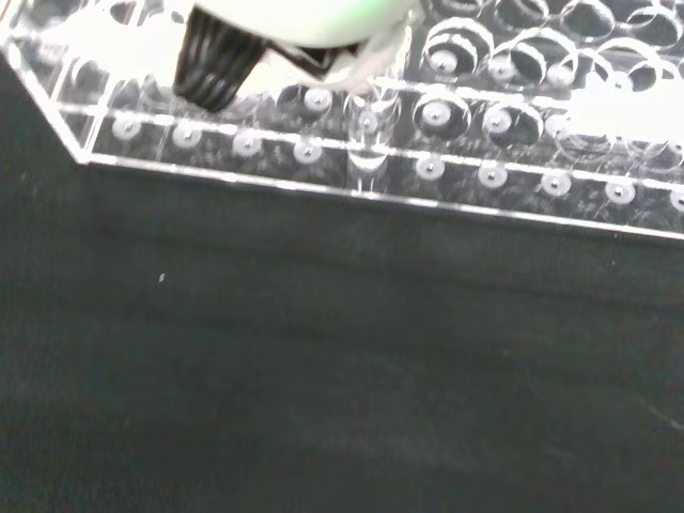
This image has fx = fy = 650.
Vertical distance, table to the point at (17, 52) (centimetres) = 5.5
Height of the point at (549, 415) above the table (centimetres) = 0.0
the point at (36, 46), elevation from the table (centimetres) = 5.2
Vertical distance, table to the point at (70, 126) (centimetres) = 1.6
